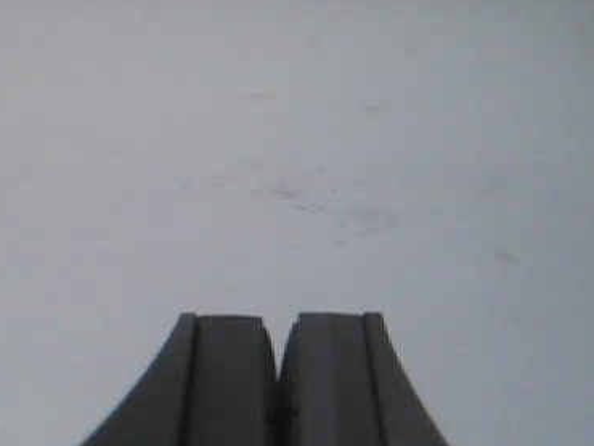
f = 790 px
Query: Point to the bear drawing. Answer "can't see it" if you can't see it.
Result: can't see it
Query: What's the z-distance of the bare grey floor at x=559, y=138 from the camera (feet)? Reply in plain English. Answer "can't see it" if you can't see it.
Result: Depth: 6.4 ft.
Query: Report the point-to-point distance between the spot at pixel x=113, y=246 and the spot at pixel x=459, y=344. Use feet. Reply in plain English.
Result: That's roughly 2.5 ft.
